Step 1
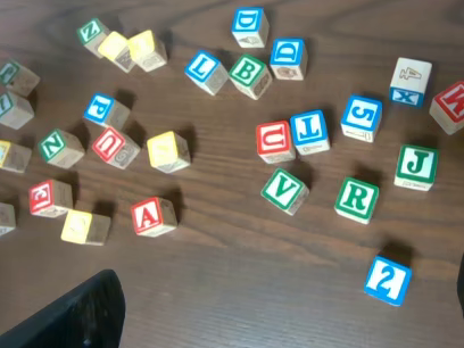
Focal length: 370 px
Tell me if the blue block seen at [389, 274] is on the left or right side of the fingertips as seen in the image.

right

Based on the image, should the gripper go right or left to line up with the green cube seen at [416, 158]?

right

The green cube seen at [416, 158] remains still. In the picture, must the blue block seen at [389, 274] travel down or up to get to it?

up

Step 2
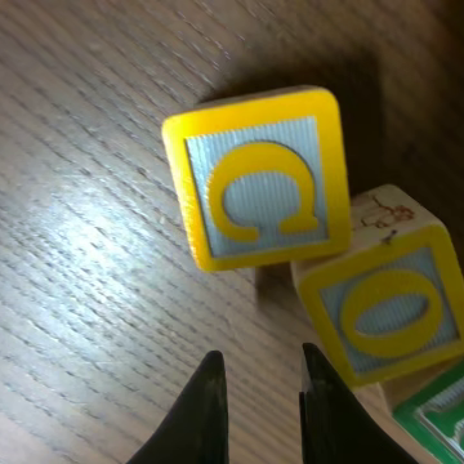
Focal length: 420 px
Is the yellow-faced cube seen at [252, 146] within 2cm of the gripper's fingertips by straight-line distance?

no

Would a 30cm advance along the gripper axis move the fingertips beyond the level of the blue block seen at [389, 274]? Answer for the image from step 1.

yes

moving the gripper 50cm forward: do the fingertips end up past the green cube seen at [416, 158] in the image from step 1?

yes

